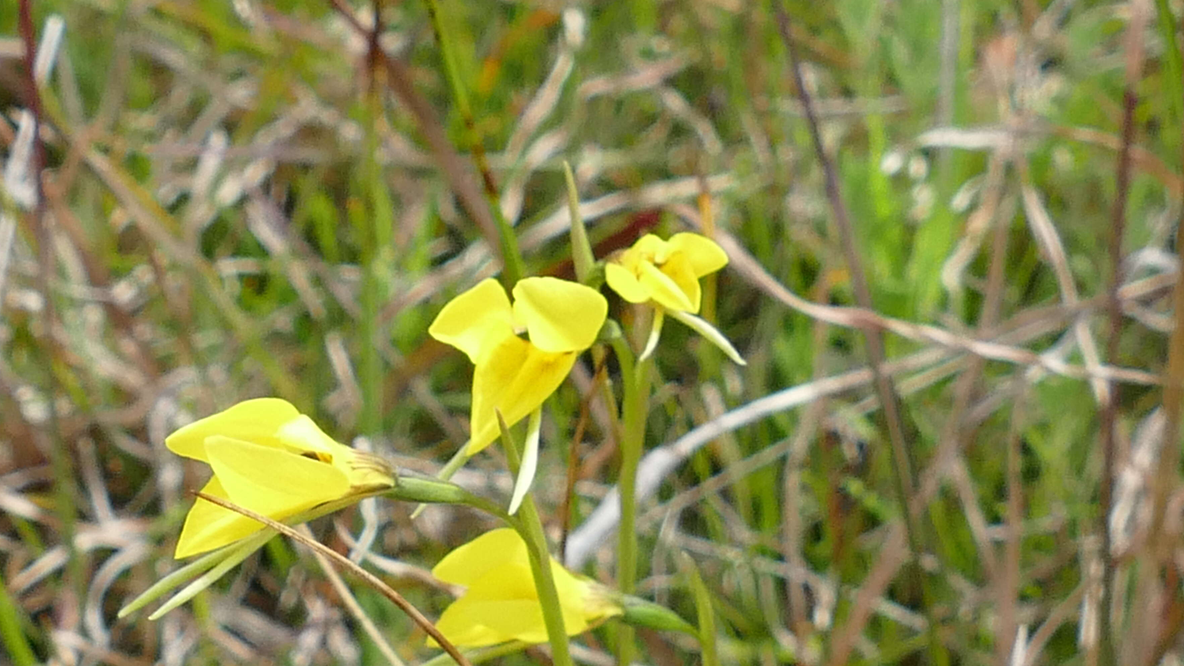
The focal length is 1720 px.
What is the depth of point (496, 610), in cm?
17.6
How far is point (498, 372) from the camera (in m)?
0.16
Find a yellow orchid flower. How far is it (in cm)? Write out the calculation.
Pixel: (268, 471)
Edges: (174, 453), (390, 468)
Apparent size = sqrt((390 - 174)**2 + (468 - 453)**2) = 217 px
Actual size ~ 2.0 cm
Depth = focal length * actual size / apparent size = 1720 * 2.0 / 217 = 15.9 cm
